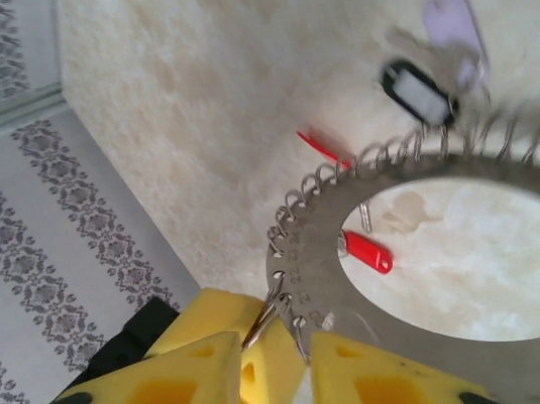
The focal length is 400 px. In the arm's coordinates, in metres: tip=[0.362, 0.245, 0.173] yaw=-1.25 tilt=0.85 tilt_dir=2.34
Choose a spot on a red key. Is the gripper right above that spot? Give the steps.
Red key: pixel (365, 253)
Going straight down, the gripper lands at: (536, 98)
Error right in the image ≈ -0.056 m
Error up in the image ≈ -0.155 m
Image right, in the arm's axes = (cos(yaw), sin(yaw)) = (cos(-1.25), sin(-1.25)) = (0.315, -0.949)
Image up, in the arm's axes = (-sin(yaw), cos(yaw)) = (0.949, 0.315)
Move = error right · image right + error up · image up = -0.056 · (0.315, -0.949) + (-0.155) · (0.949, 0.315) = (-0.165, 0.004) m
Goal = tip + move = (0.362, 0.245) + (-0.165, 0.004) = (0.197, 0.249) m
Length of the move = √((-0.165)² + 0.004²) = 0.165 m
Lined up (within 0.02 m)? 0.165 ≥ 0.02, so no
